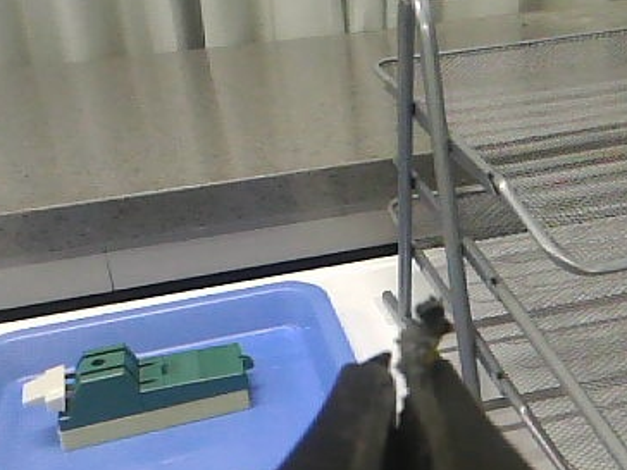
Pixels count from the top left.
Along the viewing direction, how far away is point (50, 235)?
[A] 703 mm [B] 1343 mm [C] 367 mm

A

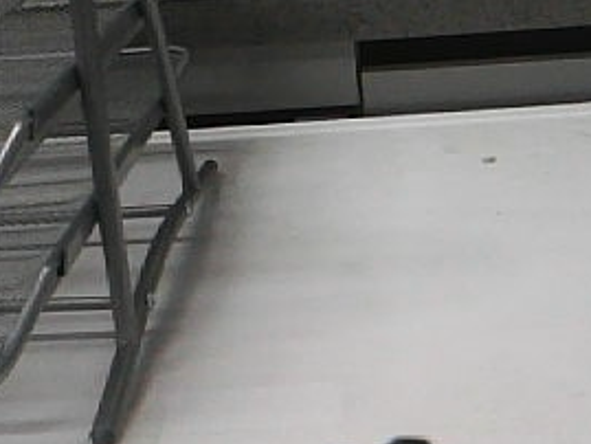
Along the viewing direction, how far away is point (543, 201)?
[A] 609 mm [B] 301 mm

A

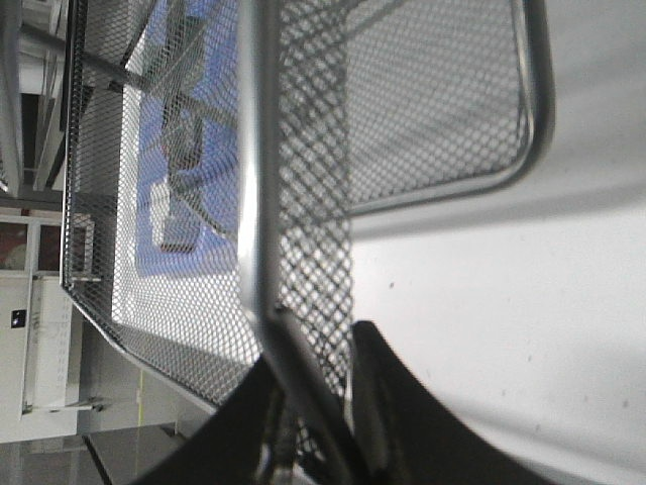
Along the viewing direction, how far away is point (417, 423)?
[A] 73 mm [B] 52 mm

A

